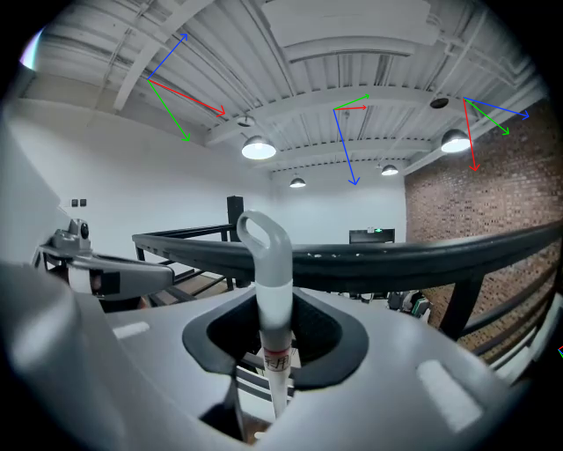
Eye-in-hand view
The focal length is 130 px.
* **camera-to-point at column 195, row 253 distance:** 0.3 metres
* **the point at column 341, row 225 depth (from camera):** 4.9 metres
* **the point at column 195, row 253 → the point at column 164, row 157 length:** 2.4 metres
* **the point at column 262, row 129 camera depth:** 2.6 metres
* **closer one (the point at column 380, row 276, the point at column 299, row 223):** The point at column 380, row 276
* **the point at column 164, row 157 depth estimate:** 1.6 metres
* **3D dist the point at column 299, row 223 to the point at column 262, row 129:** 3.8 metres
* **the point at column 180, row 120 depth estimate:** 1.7 metres
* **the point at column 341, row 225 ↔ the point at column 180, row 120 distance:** 5.7 metres
